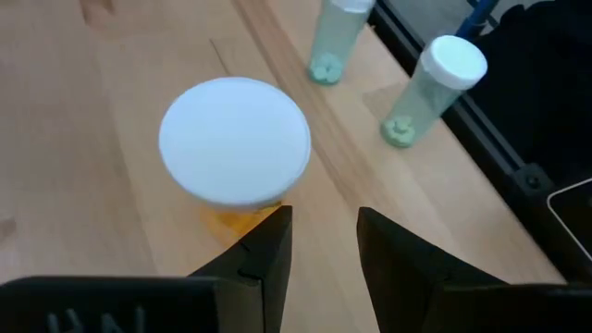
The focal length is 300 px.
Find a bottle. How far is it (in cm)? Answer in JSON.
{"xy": [450, 68], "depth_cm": 12.9}
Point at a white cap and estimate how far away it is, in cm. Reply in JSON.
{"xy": [235, 138], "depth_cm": 9.1}
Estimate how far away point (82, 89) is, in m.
0.168
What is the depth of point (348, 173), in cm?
17.0
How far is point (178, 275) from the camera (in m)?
0.132
